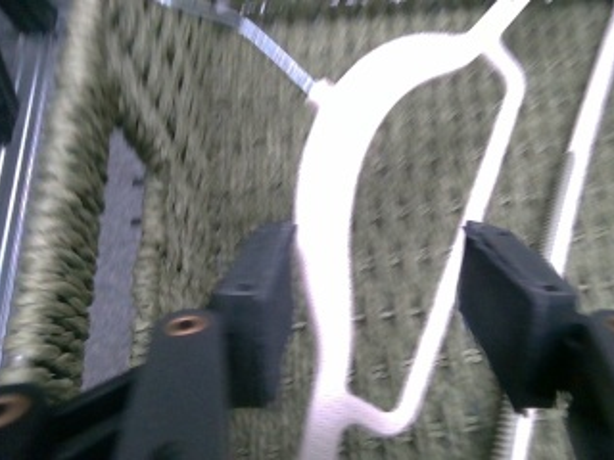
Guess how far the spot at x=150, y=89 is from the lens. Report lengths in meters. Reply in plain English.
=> The range from the camera to the spot at x=150, y=89 is 0.131m.
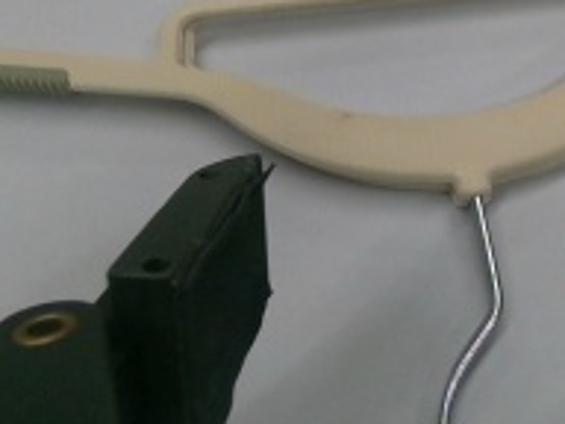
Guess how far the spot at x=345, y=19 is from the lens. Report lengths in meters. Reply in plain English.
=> The range from the camera to the spot at x=345, y=19 is 0.191m.
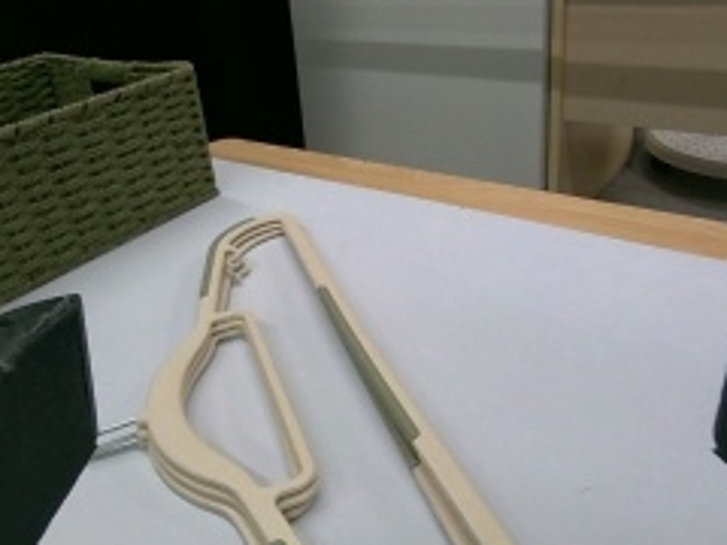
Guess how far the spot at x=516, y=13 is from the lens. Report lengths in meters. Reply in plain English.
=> The range from the camera to the spot at x=516, y=13 is 1.465m.
